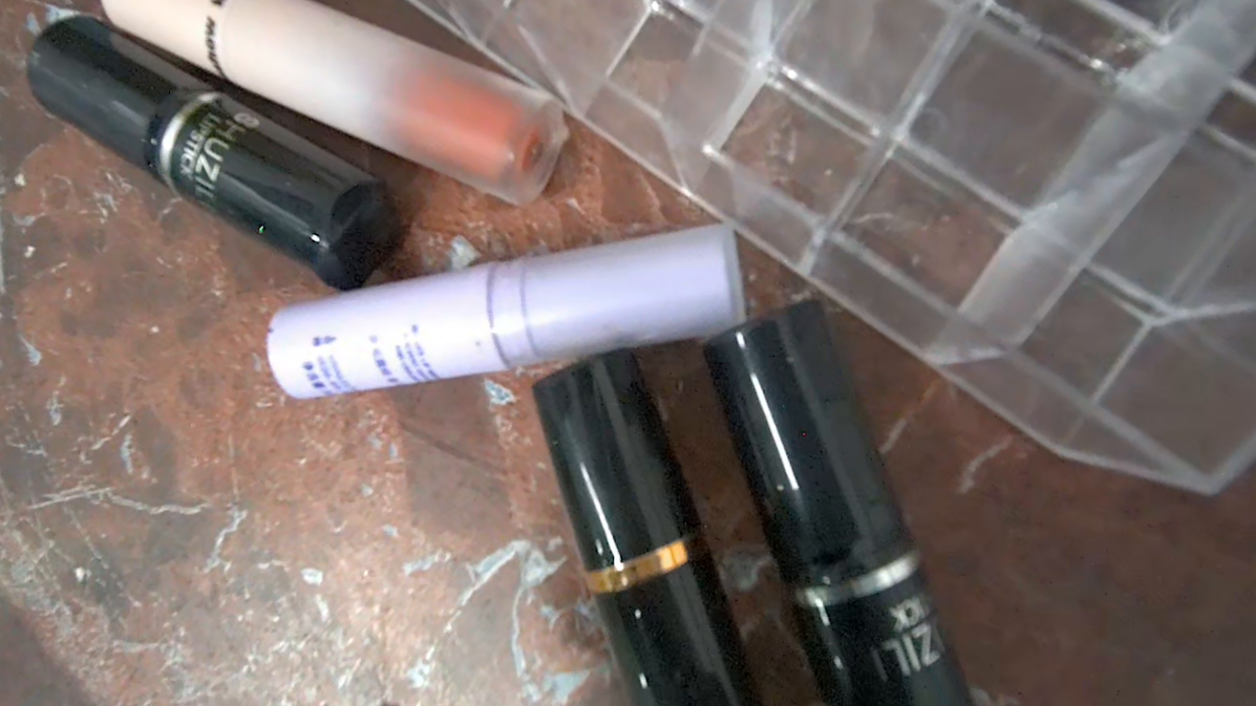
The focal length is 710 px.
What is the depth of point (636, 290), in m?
0.113
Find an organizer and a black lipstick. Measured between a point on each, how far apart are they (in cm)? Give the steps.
Organizer: pixel (1081, 33), depth ≈ 10.2 cm
Black lipstick: pixel (135, 99), depth ≈ 12.9 cm
Gap across the image ≈ 15.4 cm
Depth gap = 12.9 − 10.2 = 2.7 cm
Total distance = √(gap across the image² + depth gap²) = √(15.4² + 2.7²) = 15.6 cm
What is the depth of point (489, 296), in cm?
11.6
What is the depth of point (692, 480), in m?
0.123
